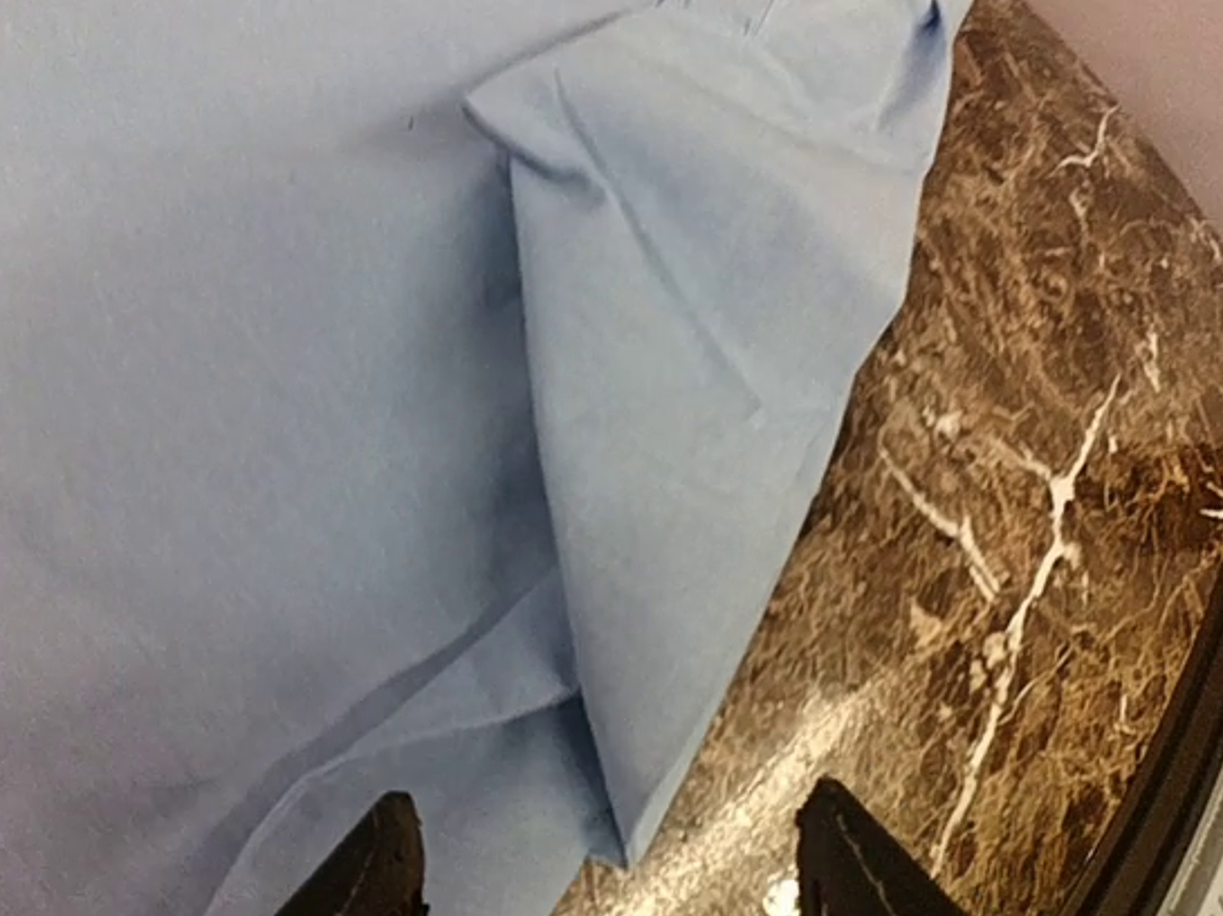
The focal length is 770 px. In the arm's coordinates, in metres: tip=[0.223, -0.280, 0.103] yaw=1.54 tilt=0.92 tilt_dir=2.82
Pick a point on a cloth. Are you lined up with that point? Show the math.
Cloth: pixel (402, 254)
Where the gripper would land if it went straight down: (484, 798)
Offset right in the picture ~ -0.031 m
Offset up in the picture ~ 0.144 m
Picture right, in the arm's axes = (cos(yaw), sin(yaw)) = (cos(1.54), sin(1.54)) = (0.031, 1.000)
Picture up, in the arm's axes = (-sin(yaw), cos(yaw)) = (-1.000, 0.031)
Move = offset right * picture right + offset up * picture up = -0.031 * (0.031, 1.000) + 0.144 * (-1.000, 0.031) = (-0.145, -0.027) m
Goal = tip + move = (0.223, -0.280) + (-0.145, -0.027) = (0.078, -0.307) m
Distance to move = sqrt((-0.145)**2 + (-0.027)**2) = 0.147 m
Lined up (within 0.02 m)? 0.147 >= 0.02, so no
